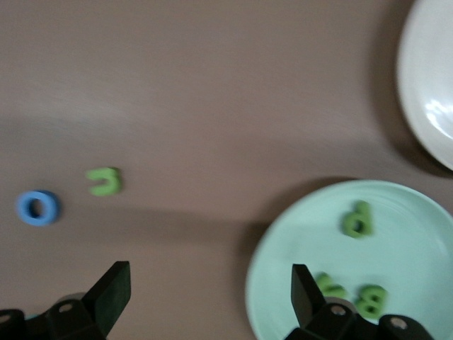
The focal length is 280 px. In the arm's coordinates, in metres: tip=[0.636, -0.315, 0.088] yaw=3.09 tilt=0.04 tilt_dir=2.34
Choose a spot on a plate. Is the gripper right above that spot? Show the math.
Plate: at (276, 283)
Where the gripper would land: (214, 229)
Error right in the image ≈ 0.057 m
Error up in the image ≈ -0.051 m
Image right, in the arm's axes = (cos(yaw), sin(yaw)) = (cos(3.09), sin(3.09)) = (-0.999, 0.052)
Image up, in the arm's axes = (-sin(yaw), cos(yaw)) = (-0.052, -0.999)
Move = error right · image right + error up · image up = 0.057 · (-0.999, 0.052) + (-0.051) · (-0.052, -0.999) = (-0.054, 0.054) m
Goal = tip + move = (0.636, -0.315) + (-0.054, 0.054) = (0.582, -0.261) m
Distance to move = √((-0.054)² + 0.054²) = 0.076 m
Lined up (within 0.02 m)? 0.076 ≥ 0.02, so no
